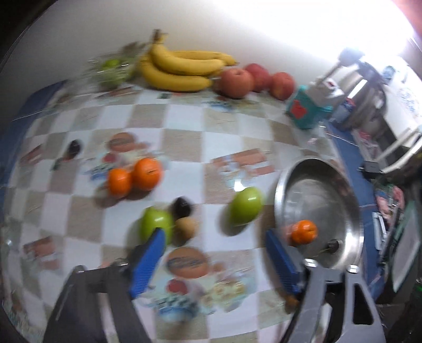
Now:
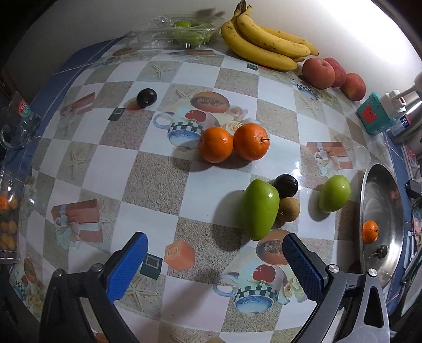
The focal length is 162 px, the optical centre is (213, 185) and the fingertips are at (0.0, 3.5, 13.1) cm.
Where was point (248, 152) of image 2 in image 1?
[142, 184]
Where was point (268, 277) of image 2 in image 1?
[182, 289]
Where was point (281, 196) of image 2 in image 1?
[176, 218]
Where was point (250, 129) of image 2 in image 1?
[140, 165]
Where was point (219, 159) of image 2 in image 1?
[122, 195]
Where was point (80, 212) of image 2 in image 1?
[41, 247]
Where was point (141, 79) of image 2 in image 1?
[73, 128]
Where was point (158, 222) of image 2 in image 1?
[89, 250]
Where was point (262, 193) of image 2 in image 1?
[149, 219]
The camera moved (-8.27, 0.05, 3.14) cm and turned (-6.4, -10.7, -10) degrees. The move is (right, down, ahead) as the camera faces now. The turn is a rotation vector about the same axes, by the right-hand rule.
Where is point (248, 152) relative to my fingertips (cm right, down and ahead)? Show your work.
Same point in image 1: (142, 184)
Lens distortion: too large to triangulate
Estimated depth ≈ 15.6 cm
Right of the camera ≈ 3.5 cm
Down from the camera ≈ -3.3 cm
From the fingertips = (right, down, depth) − fingertips = (3.5, -3.3, 15.6) − (0.0, 3.5, 13.1) = (3.5, -6.8, 2.5) cm
Between the fingers? no
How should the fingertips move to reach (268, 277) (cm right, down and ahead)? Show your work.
Same point in image 1: (182, 289)
Lens distortion: too large to triangulate
Estimated depth ≈ 14.6 cm
Right of the camera ≈ 5.9 cm
Down from the camera ≈ 9.8 cm
From the fingertips = (right, down, depth) − fingertips = (5.9, 9.8, 14.6) − (0.0, 3.5, 13.1) = (5.9, 6.3, 1.5) cm
Between the fingers? no
